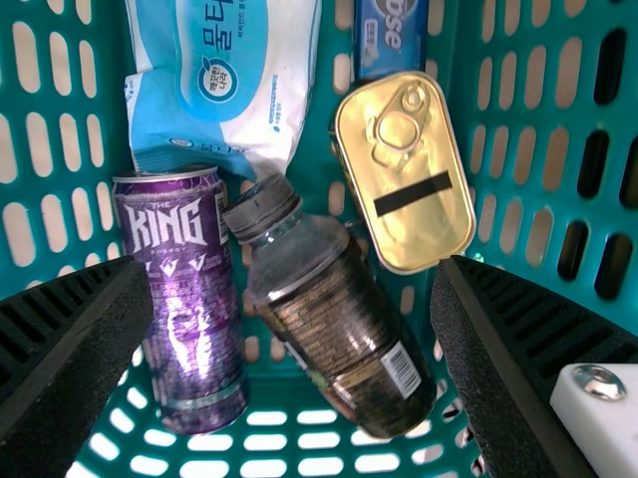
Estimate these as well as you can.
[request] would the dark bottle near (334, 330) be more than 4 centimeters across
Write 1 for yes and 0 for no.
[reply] 1
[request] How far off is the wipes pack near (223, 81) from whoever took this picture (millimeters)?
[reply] roughly 183 millimeters
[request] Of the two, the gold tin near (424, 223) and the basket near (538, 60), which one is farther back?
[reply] the gold tin
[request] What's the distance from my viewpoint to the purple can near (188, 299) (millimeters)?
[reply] roughly 202 millimeters
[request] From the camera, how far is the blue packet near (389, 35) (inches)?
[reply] roughly 8.0 inches
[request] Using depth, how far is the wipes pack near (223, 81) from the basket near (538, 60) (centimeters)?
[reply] roughly 14.1 centimeters
